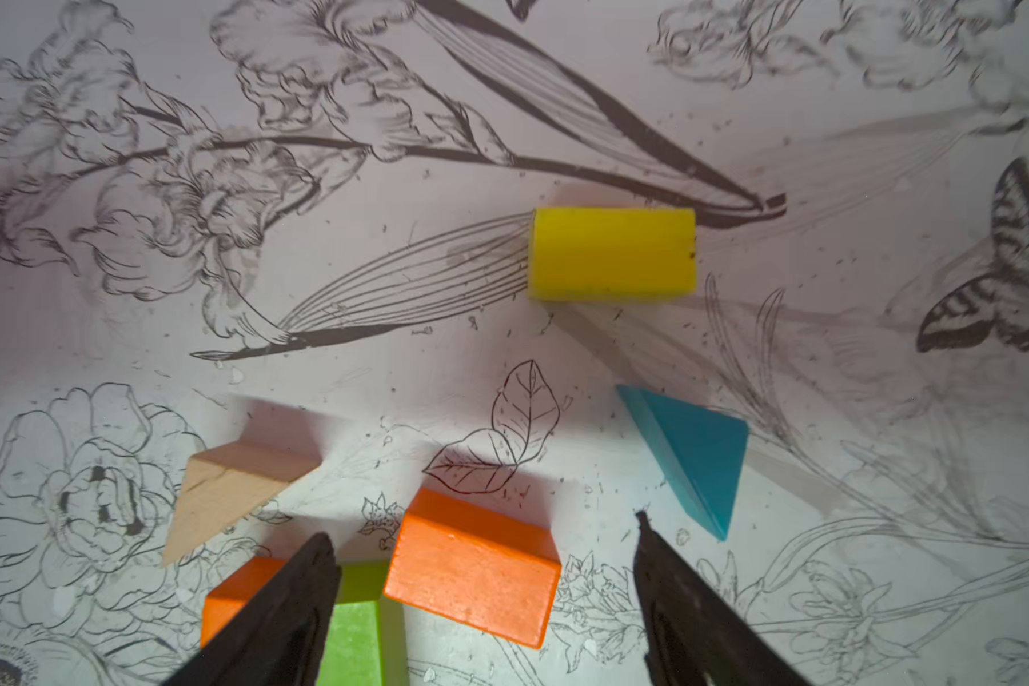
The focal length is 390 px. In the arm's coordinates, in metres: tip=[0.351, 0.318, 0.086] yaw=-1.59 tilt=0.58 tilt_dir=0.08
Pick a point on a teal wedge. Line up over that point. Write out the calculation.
Teal wedge: at (692, 454)
Spot straight below the gripper: (494, 480)
Offset right in the image ≈ 0.073 m
Offset up in the image ≈ 0.017 m
Image right, in the arm's axes = (cos(yaw), sin(yaw)) = (cos(-1.59), sin(-1.59)) = (-0.019, -1.000)
Image up, in the arm's axes = (-sin(yaw), cos(yaw)) = (1.000, -0.019)
Move = offset right × image right + offset up × image up = 0.073 × (-0.019, -1.000) + 0.017 × (1.000, -0.019) = (0.016, -0.073) m
Target = tip + move = (0.351, 0.318) + (0.016, -0.073) = (0.367, 0.245) m
Distance to move = √(0.016² + (-0.073)²) = 0.075 m
Lined up to begin with (within 0.02 m)? 0.075 ≥ 0.02, so no
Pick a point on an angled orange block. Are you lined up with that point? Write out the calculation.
Angled orange block: at (472, 579)
Spot straight below the gripper: (494, 480)
Offset right in the image ≈ -0.007 m
Offset up in the image ≈ -0.025 m
Image right, in the arm's axes = (cos(yaw), sin(yaw)) = (cos(-1.59), sin(-1.59)) = (-0.019, -1.000)
Image up, in the arm's axes = (-sin(yaw), cos(yaw)) = (1.000, -0.019)
Move = offset right × image right + offset up × image up = -0.007 × (-0.019, -1.000) + (-0.025) × (1.000, -0.019) = (-0.025, 0.007) m
Target = tip + move = (0.351, 0.318) + (-0.025, 0.007) = (0.326, 0.325) m
Distance to move = √((-0.025)² + 0.007²) = 0.026 m
Lined up (within 0.02 m)? 0.026 ≥ 0.02, so no
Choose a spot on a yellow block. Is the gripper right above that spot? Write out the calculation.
Yellow block: at (614, 254)
Spot straight below the gripper: (494, 480)
Offset right in the image ≈ 0.045 m
Offset up in the image ≈ 0.086 m
Image right, in the arm's axes = (cos(yaw), sin(yaw)) = (cos(-1.59), sin(-1.59)) = (-0.019, -1.000)
Image up, in the arm's axes = (-sin(yaw), cos(yaw)) = (1.000, -0.019)
Move = offset right × image right + offset up × image up = 0.045 × (-0.019, -1.000) + 0.086 × (1.000, -0.019) = (0.085, -0.047) m
Target = tip + move = (0.351, 0.318) + (0.085, -0.047) = (0.436, 0.271) m
Distance to move = √(0.085² + (-0.047)²) = 0.097 m
Lined up (within 0.02 m)? 0.097 ≥ 0.02, so no
